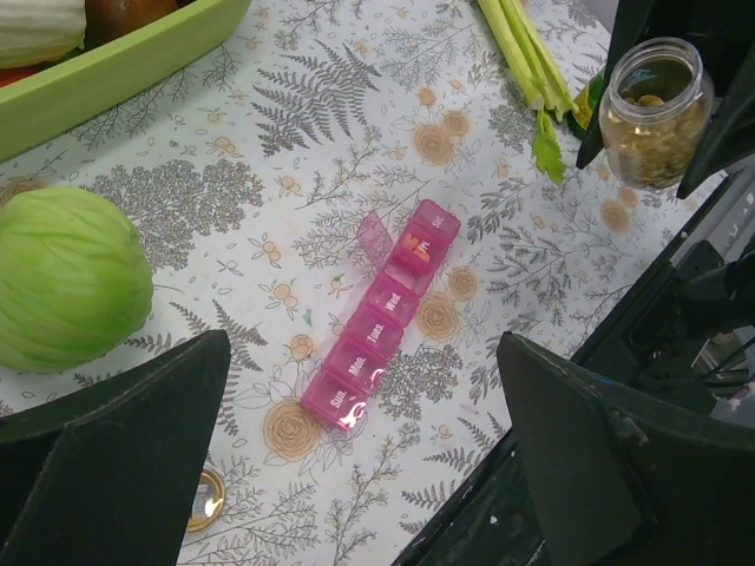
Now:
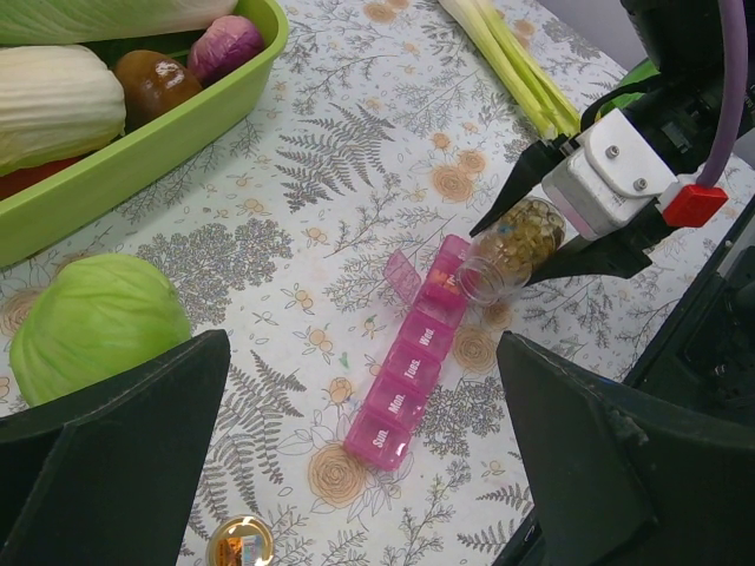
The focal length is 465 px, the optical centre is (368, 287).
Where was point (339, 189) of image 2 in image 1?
[317, 137]
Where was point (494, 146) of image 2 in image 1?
[480, 110]
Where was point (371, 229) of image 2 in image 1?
[346, 184]
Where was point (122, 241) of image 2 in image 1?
[77, 168]
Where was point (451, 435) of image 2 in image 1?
[405, 399]
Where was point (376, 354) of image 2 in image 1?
[341, 314]
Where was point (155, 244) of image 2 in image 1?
[114, 176]
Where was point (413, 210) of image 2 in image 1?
[391, 168]
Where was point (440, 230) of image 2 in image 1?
[416, 192]
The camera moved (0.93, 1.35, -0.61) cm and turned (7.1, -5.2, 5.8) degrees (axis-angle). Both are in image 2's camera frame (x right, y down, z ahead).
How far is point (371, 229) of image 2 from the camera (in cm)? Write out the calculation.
Same point in image 1: (346, 184)
Lens distortion: small
With the camera's turn undone = (346, 184) rotated by (-7.1, 5.2, -5.8) degrees = (381, 244)
Shift in y = 244 - 229 = 15 px
Pixels from centre = 244 - 287 = -43 px
Depth = (focal length · move down - pixels from centre · move ahead) / shift = (465 · 1.35 - (-43) · (-0.61)) / 15 = (627.75 - 26.23) / 15 = 601.52 / 15 = 40.1 cm
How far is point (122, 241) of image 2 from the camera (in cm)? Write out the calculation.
Same point in image 1: (77, 168)
Lens distortion: small
With the camera's turn undone = (77, 168) rotated by (-7.1, 5.2, -5.8) degrees = (131, 258)
Shift in y = 258 - 241 = 17 px
Pixels from centre = 258 - 287 = -29 px
Depth = (focal length · move down - pixels from centre · move ahead) / shift = (465 · 1.35 - (-29) · (-0.61)) / 17 = (627.75 - 17.69) / 17 = 610.06 / 17 = 35.9 cm
